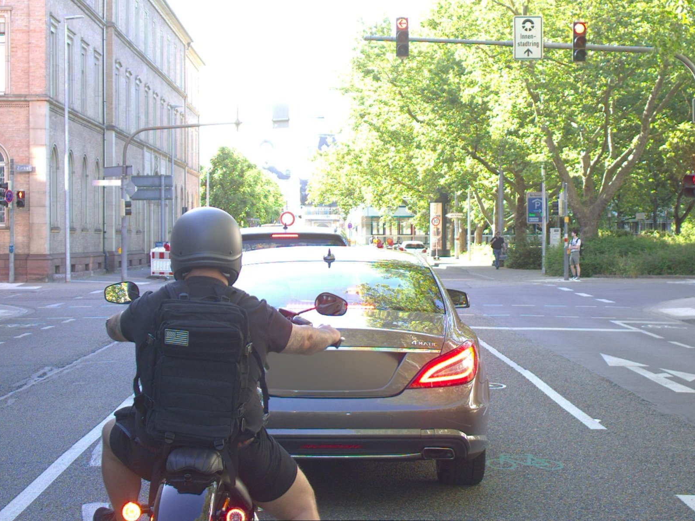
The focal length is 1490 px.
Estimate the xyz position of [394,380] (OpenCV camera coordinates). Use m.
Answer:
(0.25, 0.64, 7.95)

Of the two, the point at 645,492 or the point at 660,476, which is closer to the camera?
the point at 645,492

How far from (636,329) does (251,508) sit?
68.0 ft

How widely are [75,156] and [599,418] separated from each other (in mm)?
40713

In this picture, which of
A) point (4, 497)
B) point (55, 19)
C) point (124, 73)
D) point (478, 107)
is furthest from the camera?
point (478, 107)

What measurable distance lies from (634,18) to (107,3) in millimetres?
20983

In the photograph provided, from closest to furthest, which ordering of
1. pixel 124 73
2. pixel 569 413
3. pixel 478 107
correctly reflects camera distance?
pixel 569 413, pixel 124 73, pixel 478 107

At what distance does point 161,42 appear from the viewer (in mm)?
72908

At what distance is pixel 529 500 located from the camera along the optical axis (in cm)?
866

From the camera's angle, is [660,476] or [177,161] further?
[177,161]

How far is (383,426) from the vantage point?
7822 mm

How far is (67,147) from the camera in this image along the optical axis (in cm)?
5008

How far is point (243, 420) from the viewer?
16.2 feet

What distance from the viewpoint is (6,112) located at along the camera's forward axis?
4826cm

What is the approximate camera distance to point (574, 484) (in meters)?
9.22

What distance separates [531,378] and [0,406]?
563 cm

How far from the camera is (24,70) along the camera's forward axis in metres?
48.2

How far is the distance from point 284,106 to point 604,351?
108 feet

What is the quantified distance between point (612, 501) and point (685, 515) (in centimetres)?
51

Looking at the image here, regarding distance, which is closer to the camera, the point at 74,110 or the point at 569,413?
the point at 569,413

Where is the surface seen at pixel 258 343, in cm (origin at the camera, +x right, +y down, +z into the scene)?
(-30, 28, 500)

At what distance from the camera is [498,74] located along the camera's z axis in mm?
57796

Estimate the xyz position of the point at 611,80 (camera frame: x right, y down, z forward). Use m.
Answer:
(8.93, -6.04, 50.33)
